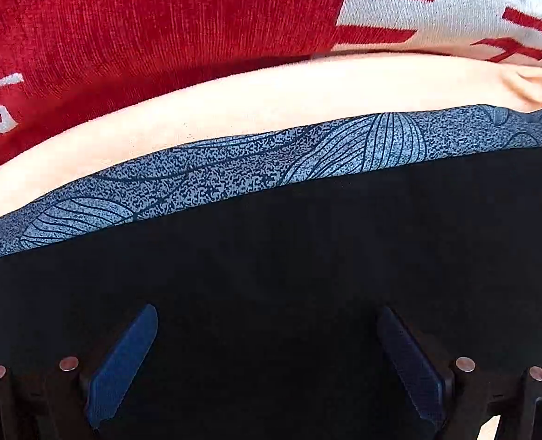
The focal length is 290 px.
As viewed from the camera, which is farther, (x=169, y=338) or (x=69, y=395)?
(x=169, y=338)

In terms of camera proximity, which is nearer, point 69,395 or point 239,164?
point 69,395

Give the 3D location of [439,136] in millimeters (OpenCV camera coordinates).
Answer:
(91, -45, 131)

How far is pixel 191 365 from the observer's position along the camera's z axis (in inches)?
4.31

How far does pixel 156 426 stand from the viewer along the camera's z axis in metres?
0.10

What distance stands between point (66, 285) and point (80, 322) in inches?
0.88

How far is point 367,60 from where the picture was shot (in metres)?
0.13

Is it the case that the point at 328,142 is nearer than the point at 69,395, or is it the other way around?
the point at 69,395

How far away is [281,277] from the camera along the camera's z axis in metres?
0.12

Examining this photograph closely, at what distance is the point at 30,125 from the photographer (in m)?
0.11

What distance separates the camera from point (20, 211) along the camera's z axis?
0.438 ft

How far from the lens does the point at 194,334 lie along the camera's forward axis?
0.11 metres

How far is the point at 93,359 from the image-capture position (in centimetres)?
6.8

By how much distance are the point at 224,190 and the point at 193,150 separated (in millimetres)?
25

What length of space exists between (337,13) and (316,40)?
18mm

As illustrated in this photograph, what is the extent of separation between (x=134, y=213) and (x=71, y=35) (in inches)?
3.53

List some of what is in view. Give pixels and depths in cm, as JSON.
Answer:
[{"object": "blue patterned strip", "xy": [264, 166], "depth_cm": 13.0}, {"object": "red blanket", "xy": [124, 13], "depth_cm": 7.5}, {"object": "peach cushion", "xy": [264, 106], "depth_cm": 12.9}, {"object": "pants", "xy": [287, 260], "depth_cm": 12.0}]

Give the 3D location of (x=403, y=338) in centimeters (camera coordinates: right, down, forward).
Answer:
(4.6, 4.1, 8.7)
